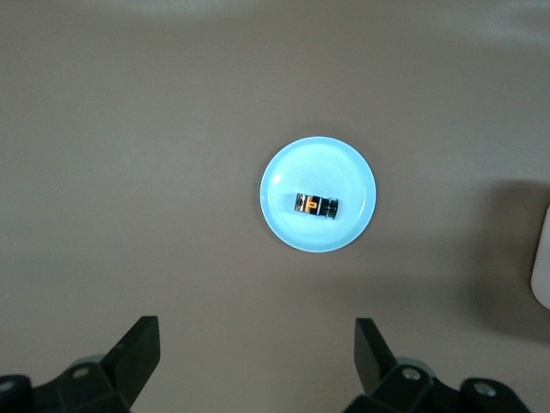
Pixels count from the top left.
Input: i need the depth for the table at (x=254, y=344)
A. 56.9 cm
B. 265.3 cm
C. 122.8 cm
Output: A
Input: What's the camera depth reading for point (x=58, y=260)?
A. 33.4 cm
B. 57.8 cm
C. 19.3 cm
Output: B
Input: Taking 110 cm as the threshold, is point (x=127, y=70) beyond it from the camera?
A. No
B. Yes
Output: A
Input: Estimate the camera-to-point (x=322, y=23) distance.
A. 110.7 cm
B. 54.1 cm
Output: B
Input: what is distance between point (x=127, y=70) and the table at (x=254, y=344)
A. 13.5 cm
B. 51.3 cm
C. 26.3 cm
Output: B
